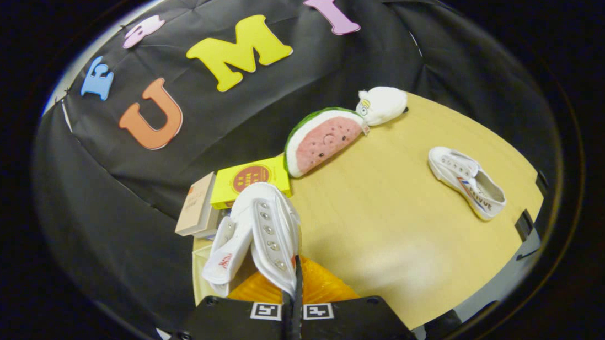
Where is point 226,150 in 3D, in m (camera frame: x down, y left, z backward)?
(-0.102, 0.337, -0.737)

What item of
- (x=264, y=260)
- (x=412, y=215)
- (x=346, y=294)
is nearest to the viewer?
(x=346, y=294)

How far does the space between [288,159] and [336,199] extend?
0.20 meters

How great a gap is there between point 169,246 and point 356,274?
3.185ft

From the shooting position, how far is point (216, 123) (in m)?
0.66

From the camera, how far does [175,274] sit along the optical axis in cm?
59.5

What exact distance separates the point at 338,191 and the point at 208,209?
42.3cm

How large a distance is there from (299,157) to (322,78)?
1.497 feet

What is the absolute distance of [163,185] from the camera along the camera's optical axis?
71.1 cm

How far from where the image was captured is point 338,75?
0.68 metres

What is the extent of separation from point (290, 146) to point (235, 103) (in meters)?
0.35

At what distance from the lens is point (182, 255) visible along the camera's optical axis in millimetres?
718

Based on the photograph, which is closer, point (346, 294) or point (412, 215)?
point (346, 294)

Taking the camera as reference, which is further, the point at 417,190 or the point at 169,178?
the point at 169,178

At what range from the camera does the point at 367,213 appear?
376mm

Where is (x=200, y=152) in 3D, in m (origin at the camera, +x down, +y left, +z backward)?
(-0.093, 0.458, -0.703)

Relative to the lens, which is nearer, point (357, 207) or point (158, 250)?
point (357, 207)

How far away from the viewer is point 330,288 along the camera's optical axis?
0.271ft

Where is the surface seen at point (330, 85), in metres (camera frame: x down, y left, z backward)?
(-0.435, -0.124, -0.699)

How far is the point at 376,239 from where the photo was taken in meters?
0.31

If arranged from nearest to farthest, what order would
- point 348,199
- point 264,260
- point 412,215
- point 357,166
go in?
point 264,260
point 412,215
point 348,199
point 357,166

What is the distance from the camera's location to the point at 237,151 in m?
0.76

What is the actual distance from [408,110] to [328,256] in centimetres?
65.9
